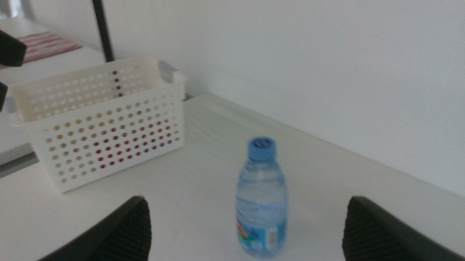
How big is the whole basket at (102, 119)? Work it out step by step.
Actual size ≈ 24.9 cm
Opposite edges: (29, 141), (181, 103)
Size in pixels = √((181 - 29)² + (141 - 103)²) = 157 px
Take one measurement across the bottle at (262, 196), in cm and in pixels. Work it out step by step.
Actual size ≈ 6.0 cm
Opposite edges: (236, 196), (288, 196)
Size in pixels = 288 - 236 = 52 px
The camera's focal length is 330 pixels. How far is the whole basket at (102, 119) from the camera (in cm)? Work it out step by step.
Distance from the camera = focal length × actual size / size in pixels = 330 × 24.9 / 157 = 52.3 cm
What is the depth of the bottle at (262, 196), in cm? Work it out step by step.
Distance from the camera = focal length × actual size / size in pixels = 330 × 6.0 / 52 = 38.1 cm
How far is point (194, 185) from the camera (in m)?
0.559
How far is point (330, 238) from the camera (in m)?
0.440
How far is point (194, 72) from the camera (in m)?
0.906
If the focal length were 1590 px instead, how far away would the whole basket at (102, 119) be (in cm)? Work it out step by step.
Distance from the camera = focal length × actual size / size in pixels = 1590 × 24.9 / 157 = 252.2 cm
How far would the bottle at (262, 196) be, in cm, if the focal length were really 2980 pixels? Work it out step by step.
Distance from the camera = focal length × actual size / size in pixels = 2980 × 6.0 / 52 = 343.8 cm
